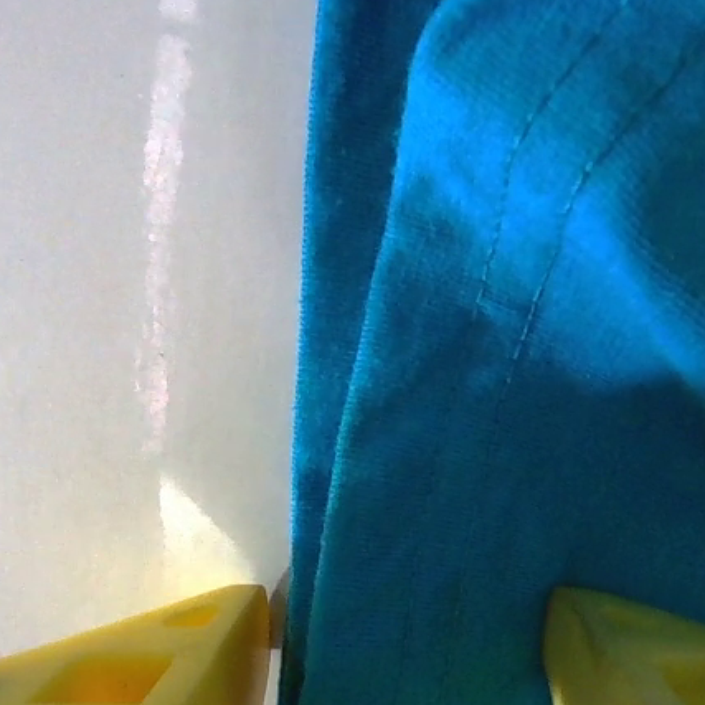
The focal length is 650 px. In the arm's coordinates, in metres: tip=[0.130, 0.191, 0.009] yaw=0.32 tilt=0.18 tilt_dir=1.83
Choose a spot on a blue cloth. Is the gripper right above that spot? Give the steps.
Blue cloth: at (618, 293)
Spot straight below the gripper: (414, 616)
Offset right in the image ≈ 0.023 m
Offset up in the image ≈ 0.048 m
Image right, in the arm's axes = (cos(yaw), sin(yaw)) = (cos(0.32), sin(0.32)) = (0.949, 0.315)
Image up, in the arm's axes = (-sin(yaw), cos(yaw)) = (-0.315, 0.949)
Move = offset right · image right + offset up · image up = 0.023 · (0.949, 0.315) + 0.048 · (-0.315, 0.949) = (0.007, 0.053) m
Goal = tip + move = (0.130, 0.191) + (0.007, 0.053) = (0.137, 0.244) m
Distance to move = √(0.007² + 0.053²) = 0.053 m
Lined up (within 0.02 m)? 0.053 ≥ 0.02, so no
